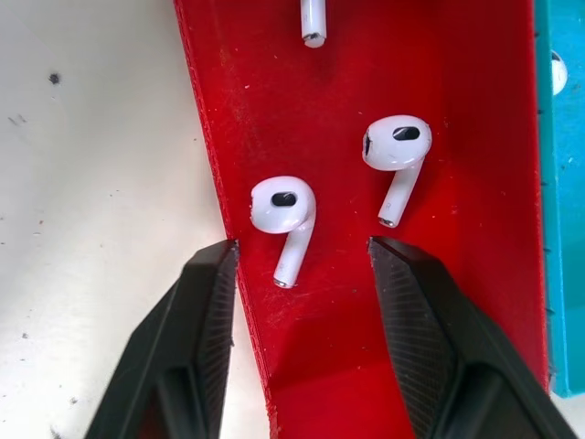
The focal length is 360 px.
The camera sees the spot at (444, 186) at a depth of 0.125 m.
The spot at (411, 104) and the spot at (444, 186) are 0.030 m apart.
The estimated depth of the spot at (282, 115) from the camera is 0.116 m.
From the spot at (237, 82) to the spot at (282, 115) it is 0.017 m.
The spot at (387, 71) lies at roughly 0.118 m from the camera.
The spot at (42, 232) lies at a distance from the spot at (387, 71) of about 0.123 m.
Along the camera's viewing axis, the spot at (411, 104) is 0.120 m out.
